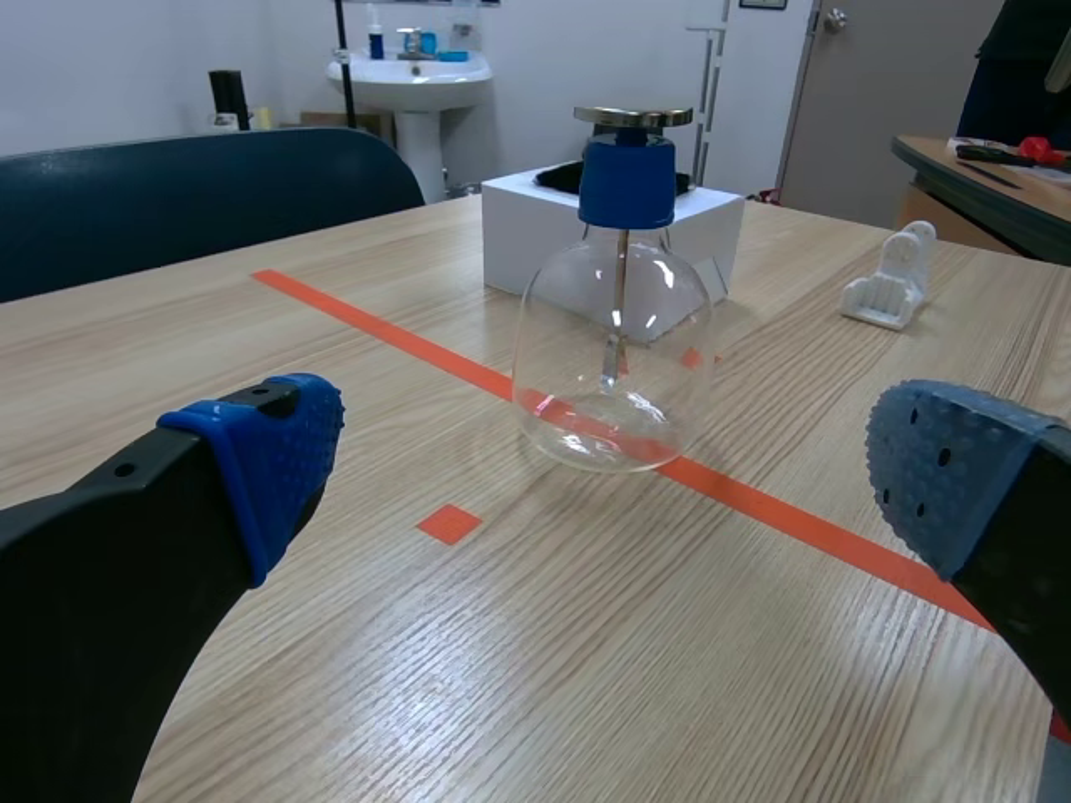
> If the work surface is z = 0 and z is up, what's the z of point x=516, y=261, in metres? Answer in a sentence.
Its height is 0.025 meters.
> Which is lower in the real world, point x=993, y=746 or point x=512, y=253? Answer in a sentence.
It's point x=993, y=746.
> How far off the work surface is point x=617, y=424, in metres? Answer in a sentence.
Its height is 0.038 meters.
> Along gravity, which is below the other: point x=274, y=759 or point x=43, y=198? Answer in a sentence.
It's point x=274, y=759.
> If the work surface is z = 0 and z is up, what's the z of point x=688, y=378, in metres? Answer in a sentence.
It's 0.055 meters up.
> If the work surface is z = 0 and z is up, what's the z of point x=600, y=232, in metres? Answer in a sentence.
Its height is 0.105 meters.
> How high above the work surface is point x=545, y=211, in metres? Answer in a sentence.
Its height is 0.067 meters.
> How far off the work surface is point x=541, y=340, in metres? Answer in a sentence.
Its height is 0.065 meters.
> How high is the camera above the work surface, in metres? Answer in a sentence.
The camera is at 0.184 meters.
